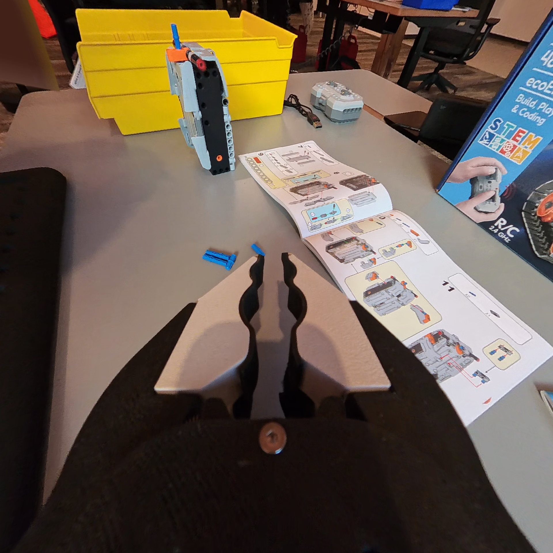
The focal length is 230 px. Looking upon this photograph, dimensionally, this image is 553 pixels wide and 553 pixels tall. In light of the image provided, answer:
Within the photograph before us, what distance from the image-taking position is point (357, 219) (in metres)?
0.259

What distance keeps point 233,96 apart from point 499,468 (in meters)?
0.497

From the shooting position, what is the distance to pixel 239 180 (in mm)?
295

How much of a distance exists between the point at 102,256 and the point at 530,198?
40.4cm

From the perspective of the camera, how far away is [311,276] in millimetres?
111

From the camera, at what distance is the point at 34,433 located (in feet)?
0.421

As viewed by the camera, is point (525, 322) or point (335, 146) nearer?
point (525, 322)

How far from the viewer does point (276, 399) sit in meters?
0.153

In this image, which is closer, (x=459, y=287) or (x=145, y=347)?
(x=145, y=347)

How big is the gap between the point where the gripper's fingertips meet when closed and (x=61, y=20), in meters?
2.014

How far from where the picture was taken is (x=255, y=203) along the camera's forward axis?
0.891 ft

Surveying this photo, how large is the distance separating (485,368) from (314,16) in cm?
654.2

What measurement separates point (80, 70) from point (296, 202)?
861mm

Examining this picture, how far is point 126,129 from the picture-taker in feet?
1.108

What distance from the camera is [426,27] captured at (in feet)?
5.300

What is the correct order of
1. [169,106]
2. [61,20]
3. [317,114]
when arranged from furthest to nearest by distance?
1. [61,20]
2. [317,114]
3. [169,106]

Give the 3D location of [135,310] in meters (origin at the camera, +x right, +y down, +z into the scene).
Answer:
(-0.112, 0.027, 0.185)

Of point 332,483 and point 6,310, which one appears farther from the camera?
point 6,310

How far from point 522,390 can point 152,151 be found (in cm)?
46.1

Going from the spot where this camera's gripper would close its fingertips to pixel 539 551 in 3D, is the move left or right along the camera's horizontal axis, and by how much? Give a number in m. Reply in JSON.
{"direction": "right", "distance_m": 0.136}

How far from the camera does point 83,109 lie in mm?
389

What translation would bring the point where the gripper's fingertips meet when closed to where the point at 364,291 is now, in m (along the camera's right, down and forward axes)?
(0.078, 0.026, 0.048)

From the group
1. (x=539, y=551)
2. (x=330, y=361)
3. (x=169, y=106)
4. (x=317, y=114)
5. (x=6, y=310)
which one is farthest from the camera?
(x=317, y=114)

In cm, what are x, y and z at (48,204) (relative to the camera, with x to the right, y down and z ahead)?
(-22.5, -7.1, 22.9)

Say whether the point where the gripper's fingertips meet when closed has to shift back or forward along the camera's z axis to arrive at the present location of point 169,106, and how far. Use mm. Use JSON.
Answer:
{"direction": "forward", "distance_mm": 183}

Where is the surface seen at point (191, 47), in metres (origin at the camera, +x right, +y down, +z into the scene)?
(-0.083, -0.225, 0.228)

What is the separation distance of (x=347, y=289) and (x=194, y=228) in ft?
0.537
